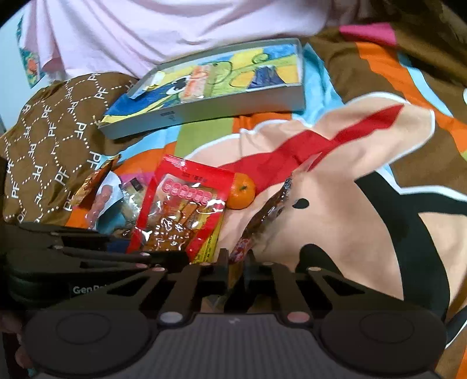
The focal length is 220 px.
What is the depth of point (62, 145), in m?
0.311
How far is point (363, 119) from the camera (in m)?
0.173
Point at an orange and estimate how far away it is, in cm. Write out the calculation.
Position in the image: (240, 198)
Edge pixels: (237, 209), (248, 175)
Span in pixels = √((248 - 237)² + (209 - 175)²) = 36 px
True span ≈ 3.4 cm
Distance from the camera = focal length · true span / span in pixels = 220 · 3.4 / 36 = 20.8 cm
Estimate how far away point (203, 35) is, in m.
0.373
